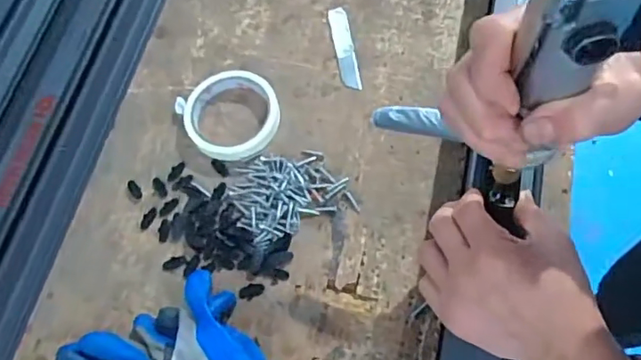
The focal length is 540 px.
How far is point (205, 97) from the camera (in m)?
0.535
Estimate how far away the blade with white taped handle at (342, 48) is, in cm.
58.0
